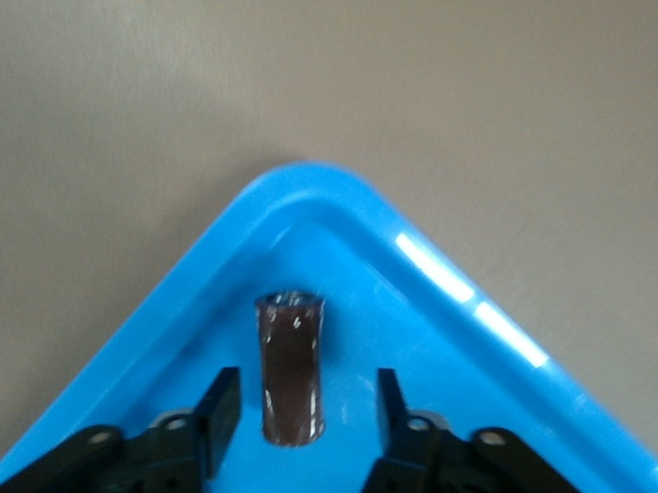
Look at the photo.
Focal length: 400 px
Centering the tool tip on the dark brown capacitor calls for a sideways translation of 0.5 cm to the left.
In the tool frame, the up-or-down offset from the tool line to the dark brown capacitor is 1.9 cm up.
